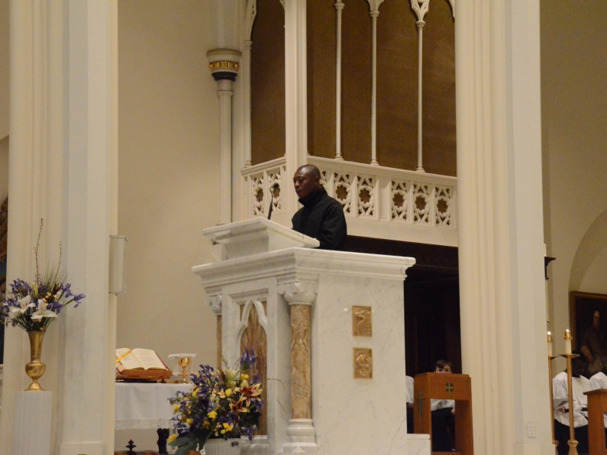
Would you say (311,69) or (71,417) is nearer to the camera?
(71,417)

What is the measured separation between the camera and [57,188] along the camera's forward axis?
1195 centimetres

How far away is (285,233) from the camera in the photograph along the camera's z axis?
1071 centimetres

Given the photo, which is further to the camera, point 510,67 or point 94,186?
point 510,67

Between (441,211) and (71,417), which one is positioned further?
(441,211)

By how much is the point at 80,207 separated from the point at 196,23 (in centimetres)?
1047

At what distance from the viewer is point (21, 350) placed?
11.7 m

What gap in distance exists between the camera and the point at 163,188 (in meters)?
21.4

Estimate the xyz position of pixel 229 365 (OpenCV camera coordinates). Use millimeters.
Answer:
(-470, 874, 11087)

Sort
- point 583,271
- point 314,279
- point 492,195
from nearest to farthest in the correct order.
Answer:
point 314,279 → point 492,195 → point 583,271

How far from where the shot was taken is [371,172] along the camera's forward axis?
822 inches

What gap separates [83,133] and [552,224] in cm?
1423

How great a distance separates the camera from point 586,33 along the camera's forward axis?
86.6 ft

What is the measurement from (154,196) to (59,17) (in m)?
9.06

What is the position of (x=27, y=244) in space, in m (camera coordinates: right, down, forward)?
(-1.88, 0.12, 11.92)

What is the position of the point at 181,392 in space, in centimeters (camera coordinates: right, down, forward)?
(-78, 106, 1119)

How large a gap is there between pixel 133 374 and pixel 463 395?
9.00 ft

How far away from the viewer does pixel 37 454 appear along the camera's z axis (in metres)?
10.8

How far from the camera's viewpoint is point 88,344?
11581mm

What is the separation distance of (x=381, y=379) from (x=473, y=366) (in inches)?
139

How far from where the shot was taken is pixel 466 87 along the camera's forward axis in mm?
14918

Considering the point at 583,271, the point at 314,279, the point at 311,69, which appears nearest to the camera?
the point at 314,279

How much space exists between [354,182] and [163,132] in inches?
101
